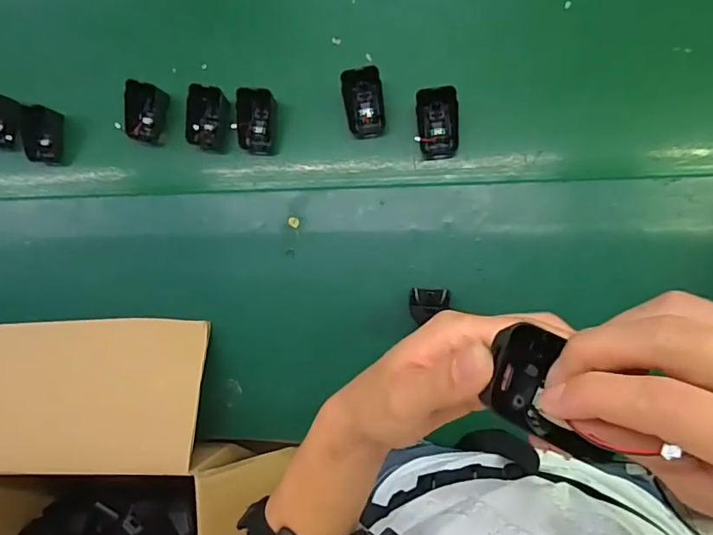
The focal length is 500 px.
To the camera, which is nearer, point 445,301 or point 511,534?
point 511,534

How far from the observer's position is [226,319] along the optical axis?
61.4 cm

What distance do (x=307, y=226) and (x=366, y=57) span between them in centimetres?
21.5

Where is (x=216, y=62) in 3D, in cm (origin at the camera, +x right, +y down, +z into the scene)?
(-17.5, -25.5, 63.5)

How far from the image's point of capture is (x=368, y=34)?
615mm

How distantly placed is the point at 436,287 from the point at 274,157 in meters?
0.25

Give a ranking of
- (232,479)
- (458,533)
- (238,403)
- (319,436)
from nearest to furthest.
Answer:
(319,436) < (458,533) < (232,479) < (238,403)

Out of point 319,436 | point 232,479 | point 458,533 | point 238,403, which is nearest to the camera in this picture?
point 319,436

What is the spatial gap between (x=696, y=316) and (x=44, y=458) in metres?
0.71

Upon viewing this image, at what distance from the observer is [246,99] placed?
0.59 m

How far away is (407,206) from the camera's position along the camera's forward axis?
579 millimetres

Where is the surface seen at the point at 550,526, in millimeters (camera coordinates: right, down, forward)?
(127, 169, 324)

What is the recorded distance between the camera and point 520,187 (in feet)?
1.82

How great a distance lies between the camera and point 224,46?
2.093 feet

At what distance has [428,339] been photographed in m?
0.26

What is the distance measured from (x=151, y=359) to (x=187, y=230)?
186 mm

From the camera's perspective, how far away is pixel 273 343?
596mm

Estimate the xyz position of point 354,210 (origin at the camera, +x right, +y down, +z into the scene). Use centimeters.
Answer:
(-0.3, -6.6, 58.8)

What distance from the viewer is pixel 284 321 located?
596mm

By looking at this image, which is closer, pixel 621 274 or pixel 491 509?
pixel 491 509

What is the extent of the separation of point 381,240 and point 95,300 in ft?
1.31

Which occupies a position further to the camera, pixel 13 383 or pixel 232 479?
pixel 13 383

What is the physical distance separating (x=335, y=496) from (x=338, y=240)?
33.3 centimetres
